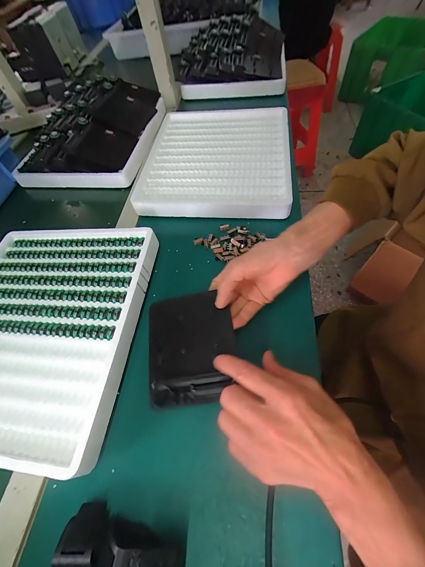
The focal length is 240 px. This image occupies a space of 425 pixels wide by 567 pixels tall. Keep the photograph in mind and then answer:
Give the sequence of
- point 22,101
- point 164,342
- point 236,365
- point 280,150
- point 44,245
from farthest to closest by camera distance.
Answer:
1. point 22,101
2. point 280,150
3. point 44,245
4. point 164,342
5. point 236,365

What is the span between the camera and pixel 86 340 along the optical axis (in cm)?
30.6

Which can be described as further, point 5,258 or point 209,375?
point 5,258

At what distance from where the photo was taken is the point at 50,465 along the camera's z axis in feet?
0.753

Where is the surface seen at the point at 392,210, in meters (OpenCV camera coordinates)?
(0.225, -0.092, 0.296)

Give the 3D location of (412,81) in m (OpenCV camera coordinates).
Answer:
(1.340, -1.350, 1.587)

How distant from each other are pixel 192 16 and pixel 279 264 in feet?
3.777

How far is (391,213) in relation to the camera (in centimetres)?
29.9

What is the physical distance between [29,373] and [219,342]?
24.4 centimetres

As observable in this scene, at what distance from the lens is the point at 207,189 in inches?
17.64

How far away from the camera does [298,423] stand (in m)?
0.181

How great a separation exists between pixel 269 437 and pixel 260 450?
1.4 centimetres

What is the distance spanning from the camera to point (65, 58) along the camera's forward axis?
89.6cm

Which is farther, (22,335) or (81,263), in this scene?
(81,263)

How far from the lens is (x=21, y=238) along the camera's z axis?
1.412 ft

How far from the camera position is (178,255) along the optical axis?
15.72 inches

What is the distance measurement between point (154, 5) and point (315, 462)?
852mm

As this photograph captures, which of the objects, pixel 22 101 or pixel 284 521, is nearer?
pixel 284 521

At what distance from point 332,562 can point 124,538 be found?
0.181 metres

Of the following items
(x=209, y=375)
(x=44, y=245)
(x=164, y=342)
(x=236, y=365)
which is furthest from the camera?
(x=44, y=245)

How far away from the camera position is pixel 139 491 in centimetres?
24.5

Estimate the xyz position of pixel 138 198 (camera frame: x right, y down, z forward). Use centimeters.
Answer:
(-13.6, -15.7, 43.8)

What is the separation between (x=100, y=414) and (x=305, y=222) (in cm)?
31.4
